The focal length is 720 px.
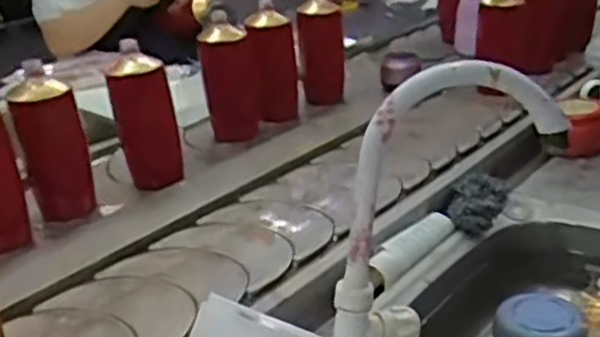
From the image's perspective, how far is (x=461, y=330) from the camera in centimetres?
90.5

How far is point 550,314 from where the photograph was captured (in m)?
0.822

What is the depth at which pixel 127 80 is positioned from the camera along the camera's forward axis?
0.969 m

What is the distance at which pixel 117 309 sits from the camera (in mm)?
777

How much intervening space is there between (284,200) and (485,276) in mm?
294

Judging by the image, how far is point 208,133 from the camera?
1.220 meters

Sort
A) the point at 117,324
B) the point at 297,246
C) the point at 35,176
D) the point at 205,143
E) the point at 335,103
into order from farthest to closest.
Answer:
the point at 335,103
the point at 205,143
the point at 35,176
the point at 297,246
the point at 117,324

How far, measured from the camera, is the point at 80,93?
59.43 inches

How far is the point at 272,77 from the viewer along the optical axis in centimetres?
128.0

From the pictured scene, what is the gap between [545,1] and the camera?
4.966ft

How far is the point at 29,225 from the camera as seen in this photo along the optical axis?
0.928m

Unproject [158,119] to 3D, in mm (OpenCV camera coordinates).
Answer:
(-194, -67, 1008)

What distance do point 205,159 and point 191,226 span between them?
10.63 inches

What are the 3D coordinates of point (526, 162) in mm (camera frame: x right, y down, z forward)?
(367, -10, 1150)

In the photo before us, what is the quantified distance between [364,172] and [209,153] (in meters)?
0.593

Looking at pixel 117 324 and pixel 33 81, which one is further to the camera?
pixel 33 81

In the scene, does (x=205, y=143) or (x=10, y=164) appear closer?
(x=10, y=164)

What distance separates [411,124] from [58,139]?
594 mm

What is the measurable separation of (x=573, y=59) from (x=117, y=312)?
1.212 meters

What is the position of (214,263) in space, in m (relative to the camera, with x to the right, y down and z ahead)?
(-0.101, 0.112, 0.853)

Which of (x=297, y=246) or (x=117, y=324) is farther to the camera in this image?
(x=297, y=246)

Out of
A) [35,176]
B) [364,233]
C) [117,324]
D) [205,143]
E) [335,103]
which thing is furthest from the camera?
[335,103]

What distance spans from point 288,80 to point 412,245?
1.684 feet
